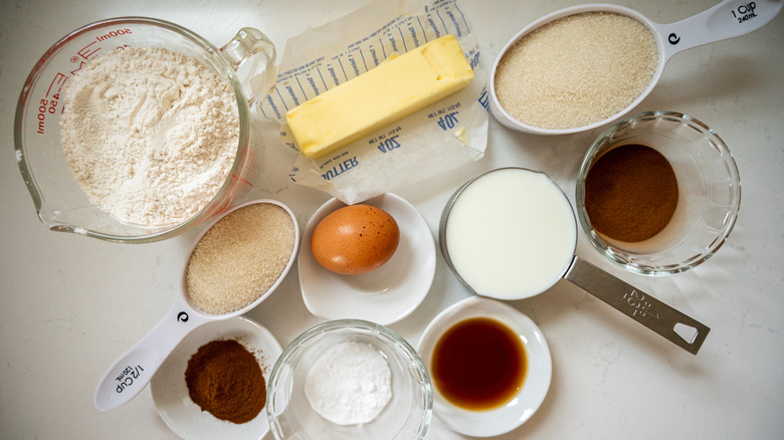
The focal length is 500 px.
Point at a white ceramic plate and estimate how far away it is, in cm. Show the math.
Location: (532, 376)
Opposite edges: (478, 296), (504, 432)
Size in the image = sqrt((504 - 478)^2 + (432 - 296)^2) = 138 px
Real size ≈ 9.0 cm
Distance from the camera = focal length * real size / size in the image = 500 * 9.0 / 138 = 32.6 cm
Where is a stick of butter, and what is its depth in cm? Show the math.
Location: (380, 95)
Opposite edges: (294, 136), (464, 57)
Size in the image = sqrt((464 - 294)^2 + (136 - 57)^2) = 187 px
Real size ≈ 11.5 cm
Distance from the camera = focal length * real size / size in the image = 500 * 11.5 / 187 = 30.7 cm
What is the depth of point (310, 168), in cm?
32.5
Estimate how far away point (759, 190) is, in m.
0.346
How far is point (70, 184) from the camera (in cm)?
29.4
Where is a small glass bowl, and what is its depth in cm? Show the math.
Location: (694, 193)
Opposite edges: (669, 273), (675, 113)
Size in the image = sqrt((675 - 669)^2 + (273 - 113)^2) = 160 px
Real size ≈ 10.4 cm
Distance from the camera = focal length * real size / size in the image = 500 * 10.4 / 160 = 32.5 cm
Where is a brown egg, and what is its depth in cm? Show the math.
Location: (355, 239)
Opposite edges: (311, 249), (399, 229)
Size in the image = sqrt((399 - 311)^2 + (249 - 229)^2) = 90 px
Real size ≈ 5.4 cm
Distance from the camera = focal length * real size / size in the image = 500 * 5.4 / 90 = 30.0 cm
